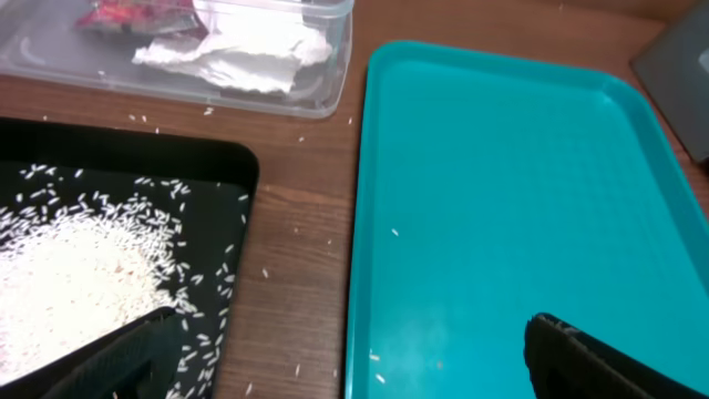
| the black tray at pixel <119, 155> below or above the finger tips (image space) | above |
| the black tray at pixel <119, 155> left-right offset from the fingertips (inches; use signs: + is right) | -6.8 |
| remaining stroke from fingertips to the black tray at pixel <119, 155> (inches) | 7.0 |
